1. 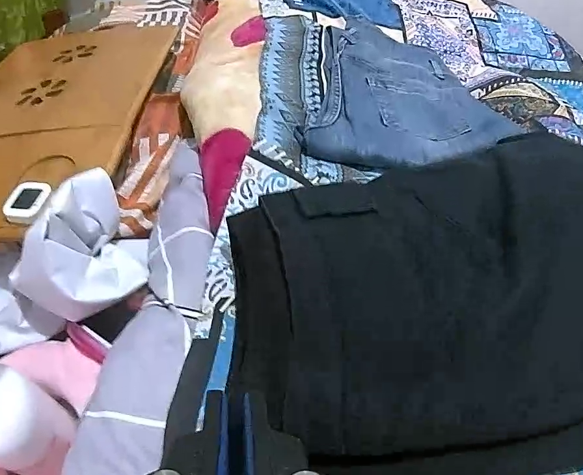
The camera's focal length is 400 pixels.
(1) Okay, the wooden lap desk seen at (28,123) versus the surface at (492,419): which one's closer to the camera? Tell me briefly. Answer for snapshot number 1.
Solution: Going with the surface at (492,419).
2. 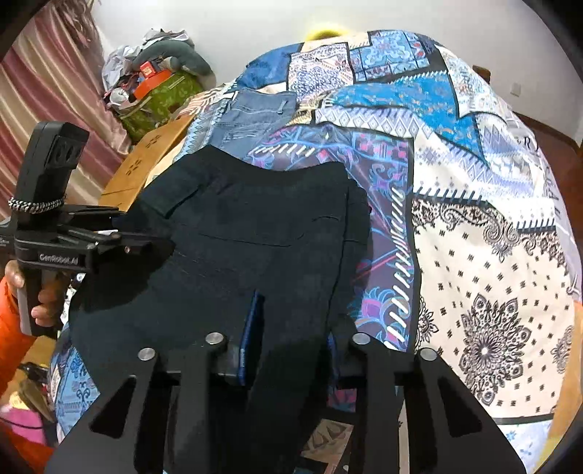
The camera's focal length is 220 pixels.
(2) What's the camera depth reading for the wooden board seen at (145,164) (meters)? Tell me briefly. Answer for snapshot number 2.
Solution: It's about 0.587 meters away.
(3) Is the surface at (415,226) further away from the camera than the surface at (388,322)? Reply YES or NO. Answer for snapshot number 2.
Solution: YES
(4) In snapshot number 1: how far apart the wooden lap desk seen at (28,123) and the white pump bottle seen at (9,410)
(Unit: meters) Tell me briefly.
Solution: roughly 0.365 meters
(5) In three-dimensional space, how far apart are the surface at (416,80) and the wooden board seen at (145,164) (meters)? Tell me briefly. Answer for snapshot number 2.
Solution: Around 0.764 meters, point to point.
